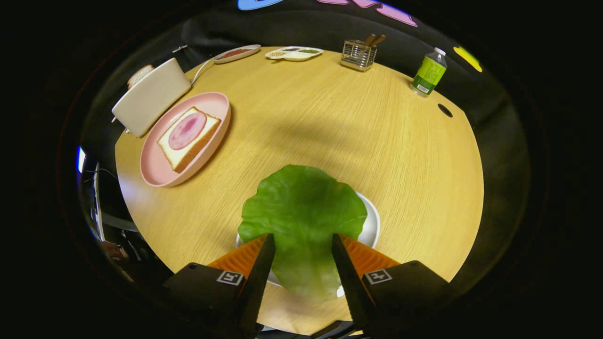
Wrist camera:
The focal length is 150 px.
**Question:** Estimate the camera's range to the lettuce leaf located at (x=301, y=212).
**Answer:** 149 mm

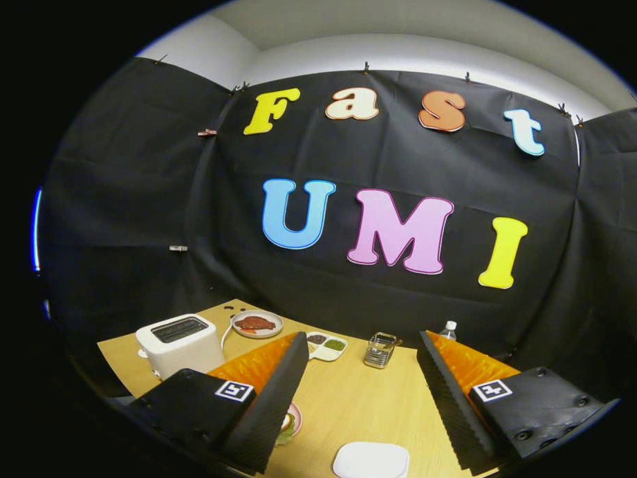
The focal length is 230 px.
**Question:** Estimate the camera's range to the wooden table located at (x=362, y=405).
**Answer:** 400 mm

